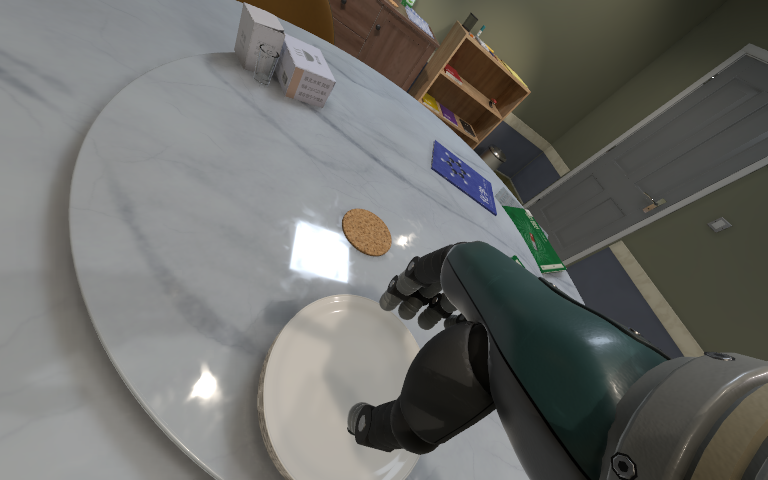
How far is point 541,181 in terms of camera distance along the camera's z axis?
3.211 meters

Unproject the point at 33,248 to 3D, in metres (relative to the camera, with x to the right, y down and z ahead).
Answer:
(-0.334, 0.008, 0.265)

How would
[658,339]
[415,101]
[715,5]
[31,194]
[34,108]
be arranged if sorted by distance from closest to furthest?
[31,194], [34,108], [415,101], [658,339], [715,5]

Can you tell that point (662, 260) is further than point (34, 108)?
Yes

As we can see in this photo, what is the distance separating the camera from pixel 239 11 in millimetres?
740

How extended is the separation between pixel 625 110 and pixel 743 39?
0.747m

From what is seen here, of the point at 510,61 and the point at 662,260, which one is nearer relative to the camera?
the point at 662,260

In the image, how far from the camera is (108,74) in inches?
16.33

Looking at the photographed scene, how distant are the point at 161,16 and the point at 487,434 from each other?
948 millimetres

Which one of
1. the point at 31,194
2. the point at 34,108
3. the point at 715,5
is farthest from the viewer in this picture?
the point at 715,5

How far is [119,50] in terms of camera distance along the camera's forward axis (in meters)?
0.451

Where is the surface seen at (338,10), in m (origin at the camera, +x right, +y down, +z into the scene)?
(-0.299, -1.509, 1.832)

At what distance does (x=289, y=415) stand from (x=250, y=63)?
2.047 ft

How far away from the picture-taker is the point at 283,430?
0.245 meters

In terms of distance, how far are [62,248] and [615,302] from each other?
3.040 metres

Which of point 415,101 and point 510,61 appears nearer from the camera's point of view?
point 415,101

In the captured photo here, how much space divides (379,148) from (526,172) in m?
3.309

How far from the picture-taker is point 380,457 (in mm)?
280

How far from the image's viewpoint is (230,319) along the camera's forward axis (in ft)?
0.983

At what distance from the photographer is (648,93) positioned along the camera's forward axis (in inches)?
100.31

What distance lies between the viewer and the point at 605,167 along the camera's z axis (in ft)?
8.772

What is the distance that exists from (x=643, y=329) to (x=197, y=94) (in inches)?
115.57

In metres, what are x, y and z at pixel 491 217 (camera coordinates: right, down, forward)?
(0.325, -0.068, 0.843)
